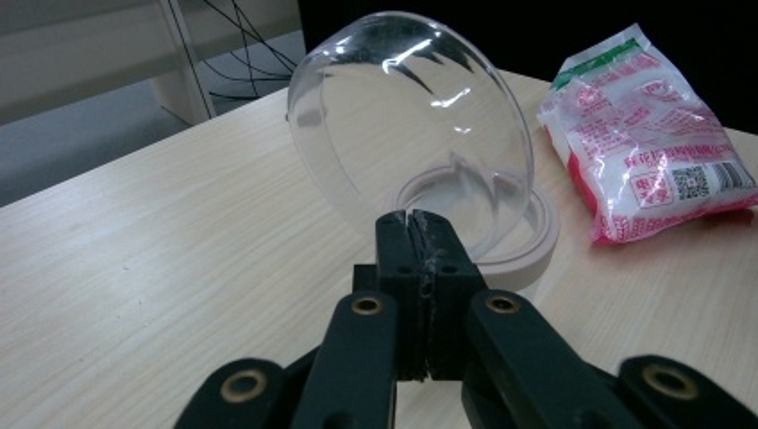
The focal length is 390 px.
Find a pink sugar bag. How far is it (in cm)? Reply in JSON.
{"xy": [642, 147], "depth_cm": 28.0}
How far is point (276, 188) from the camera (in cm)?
35.0
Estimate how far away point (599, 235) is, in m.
0.267
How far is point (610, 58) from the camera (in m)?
0.357
